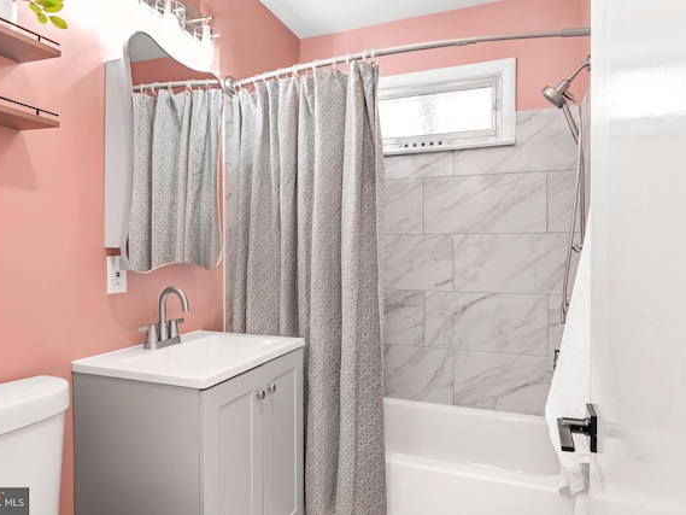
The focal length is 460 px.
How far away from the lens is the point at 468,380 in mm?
2670

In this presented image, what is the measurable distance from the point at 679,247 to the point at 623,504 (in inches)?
15.0

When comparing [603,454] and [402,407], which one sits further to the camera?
[402,407]

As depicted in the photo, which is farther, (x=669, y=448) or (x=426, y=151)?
(x=426, y=151)

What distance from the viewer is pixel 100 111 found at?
1.61 metres

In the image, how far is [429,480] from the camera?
6.61ft

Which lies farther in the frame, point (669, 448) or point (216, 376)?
point (216, 376)

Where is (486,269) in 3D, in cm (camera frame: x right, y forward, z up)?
(82, 264, -7)

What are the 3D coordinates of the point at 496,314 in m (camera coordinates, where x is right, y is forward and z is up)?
(0.87, 2.62, -0.32)

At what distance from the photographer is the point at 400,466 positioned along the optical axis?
6.76 ft

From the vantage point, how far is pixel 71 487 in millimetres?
1491

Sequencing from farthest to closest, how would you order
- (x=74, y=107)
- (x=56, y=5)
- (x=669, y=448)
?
(x=74, y=107)
(x=56, y=5)
(x=669, y=448)

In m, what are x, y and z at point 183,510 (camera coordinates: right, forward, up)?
(-0.48, 1.37, -0.76)

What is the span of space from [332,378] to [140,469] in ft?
2.89

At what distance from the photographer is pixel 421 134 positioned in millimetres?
2778

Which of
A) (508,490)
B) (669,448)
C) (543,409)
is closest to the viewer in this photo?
(669,448)

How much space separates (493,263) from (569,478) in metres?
1.26

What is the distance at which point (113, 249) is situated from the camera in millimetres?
1667

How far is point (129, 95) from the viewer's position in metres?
1.63

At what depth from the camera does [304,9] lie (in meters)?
2.68

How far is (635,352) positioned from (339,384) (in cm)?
165

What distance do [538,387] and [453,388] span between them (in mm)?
454

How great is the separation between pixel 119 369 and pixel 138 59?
43.7 inches
